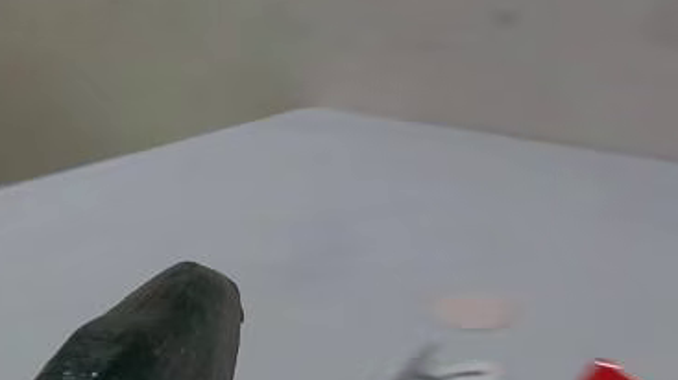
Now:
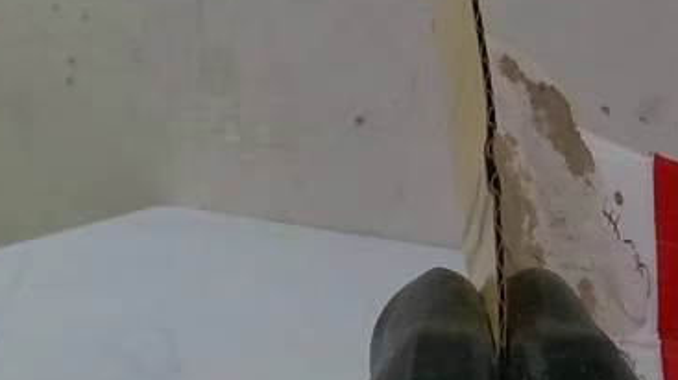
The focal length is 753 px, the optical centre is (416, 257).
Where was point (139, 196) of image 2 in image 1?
[285, 98]
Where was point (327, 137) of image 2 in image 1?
[470, 38]
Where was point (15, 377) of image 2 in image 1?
[201, 253]
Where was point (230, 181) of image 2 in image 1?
[372, 83]
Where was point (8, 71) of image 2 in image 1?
out of view
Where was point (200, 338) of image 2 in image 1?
[359, 226]
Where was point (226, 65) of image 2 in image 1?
out of view
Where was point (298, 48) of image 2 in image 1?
out of view
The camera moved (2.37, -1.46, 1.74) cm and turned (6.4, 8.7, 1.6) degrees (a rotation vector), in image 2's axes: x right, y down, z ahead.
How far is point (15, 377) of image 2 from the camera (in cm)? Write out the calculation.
Match in image 1: (201, 253)
Lens distortion: small
With the camera's turn undone = (201, 253) rotated by (-6.4, -8.7, -1.6) degrees = (70, 348)
Disparity in x = 70 - 15 = 55 px
Pixels from centre = 70 - 416 = -346 px
Depth = (focal length * move right - pixels from centre * move ahead) / disparity = (753 * 2.37 - (-346) * 1.74) / 55 = (1784.61 - (-602.04)) / 55 = 2386.65 / 55 = 43.4 cm
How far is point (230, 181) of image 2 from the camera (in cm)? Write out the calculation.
Match in image 1: (372, 83)
Lens distortion: small
With the camera's turn undone = (372, 83) rotated by (-6.4, -8.7, -1.6) degrees = (254, 170)
Disparity in x = 254 - 230 = 24 px
Pixels from centre = 254 - 416 = -162 px
Depth = (focal length * move right - pixels from centre * move ahead) / disparity = (753 * 2.37 - (-162) * 1.74) / 24 = (1784.61 - (-281.88)) / 24 = 2066.49 / 24 = 86.1 cm
